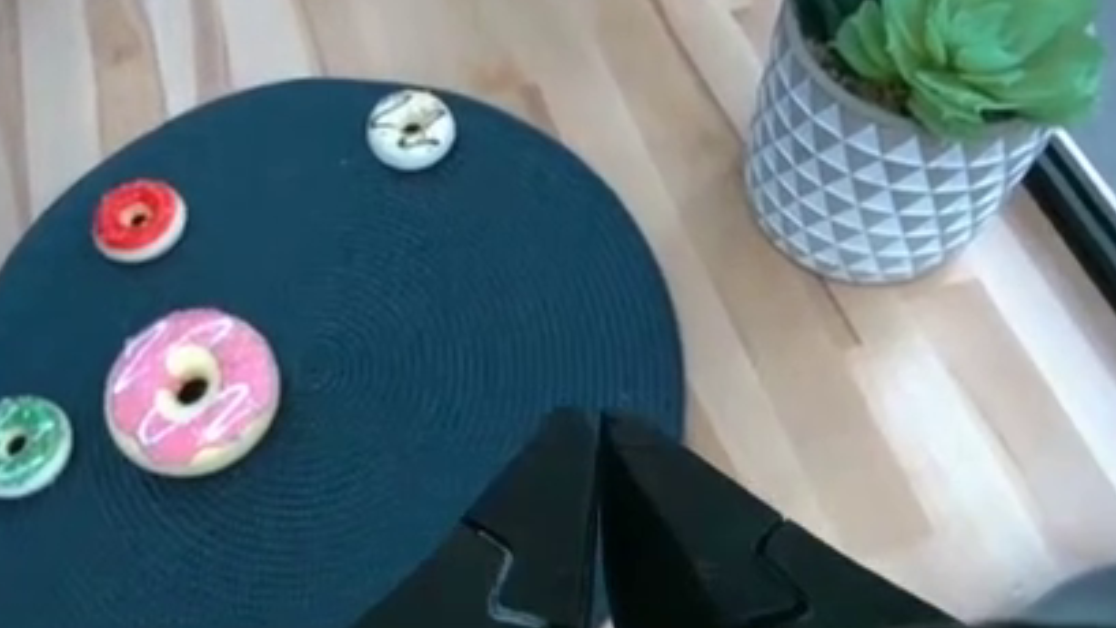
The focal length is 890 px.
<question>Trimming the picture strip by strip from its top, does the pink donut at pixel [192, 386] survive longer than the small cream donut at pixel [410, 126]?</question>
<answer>Yes</answer>
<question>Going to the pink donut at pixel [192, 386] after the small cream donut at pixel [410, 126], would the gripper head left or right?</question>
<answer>Left</answer>
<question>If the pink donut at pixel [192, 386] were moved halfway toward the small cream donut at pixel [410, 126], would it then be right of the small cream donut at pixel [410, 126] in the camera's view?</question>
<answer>No</answer>
